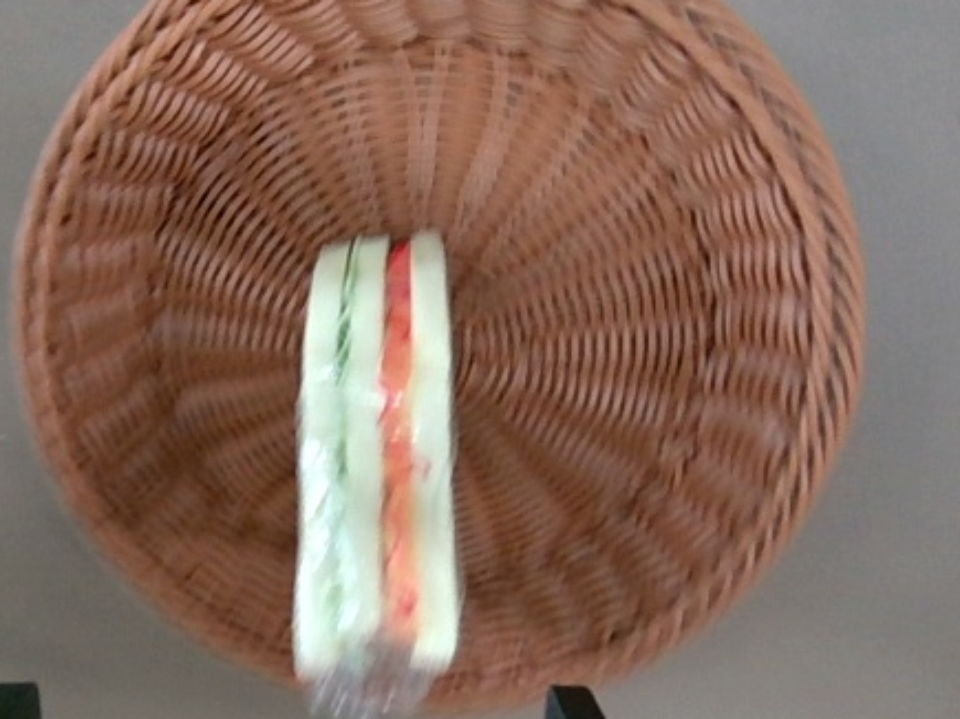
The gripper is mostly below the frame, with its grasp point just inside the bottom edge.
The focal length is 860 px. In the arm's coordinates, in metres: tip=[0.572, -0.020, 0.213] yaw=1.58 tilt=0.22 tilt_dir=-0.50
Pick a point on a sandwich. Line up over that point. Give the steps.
Sandwich: at (374, 475)
Where the gripper would land: (362, 462)
Error right in the image: about 0.004 m
Error up in the image: about -0.004 m
Image right, in the arm's axes = (cos(yaw), sin(yaw)) = (cos(1.58), sin(1.58)) = (-0.009, 1.000)
Image up, in the arm's axes = (-sin(yaw), cos(yaw)) = (-1.000, -0.009)
Move = error right * image right + error up * image up = 0.004 * (-0.009, 1.000) + (-0.004) * (-1.000, -0.009) = (0.004, 0.004) m
Goal = tip + move = (0.572, -0.020) + (0.004, 0.004) = (0.576, -0.016) m
Length of the move = sqrt(0.004^2 + 0.004^2) = 0.006 m
Already lined up (within 0.02 m)? 0.006 < 0.02, so yes
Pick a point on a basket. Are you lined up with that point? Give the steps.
Basket: at (645, 281)
Where the gripper would land: (362, 462)
Error right in the image: about 0.099 m
Error up in the image: about 0.043 m
Image right, in the arm's axes = (cos(yaw), sin(yaw)) = (cos(1.58), sin(1.58)) = (-0.009, 1.000)
Image up, in the arm's axes = (-sin(yaw), cos(yaw)) = (-1.000, -0.009)
Move = error right * image right + error up * image up = 0.099 * (-0.009, 1.000) + 0.043 * (-1.000, -0.009) = (-0.044, 0.099) m
Goal = tip + move = (0.572, -0.020) + (-0.044, 0.099) = (0.528, 0.079) m
Length of the move = sqrt((-0.044)^2 + 0.099^2) = 0.108 m
Lined up (within 0.02 m)? 0.108 >= 0.02, so no
